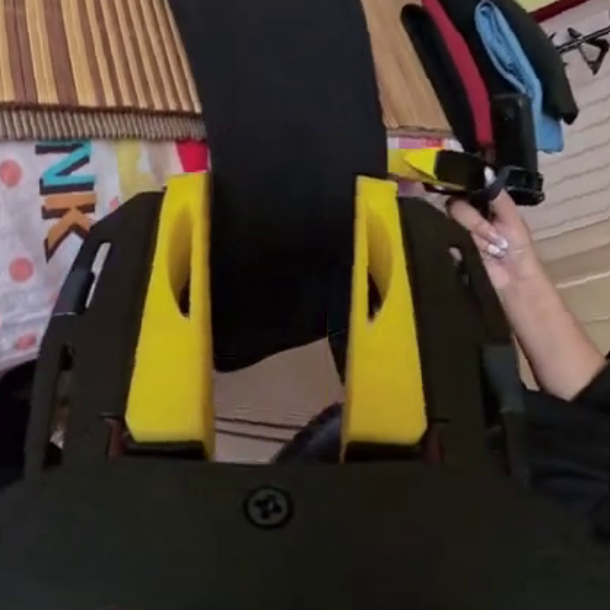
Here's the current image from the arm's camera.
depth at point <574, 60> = 212.6 centimeters.
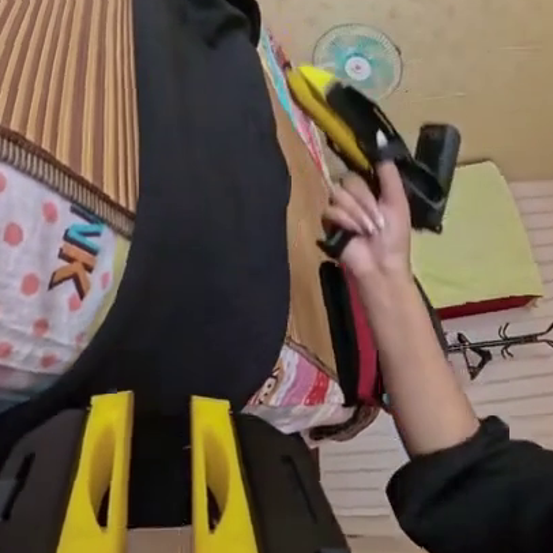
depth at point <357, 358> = 105.8 centimeters.
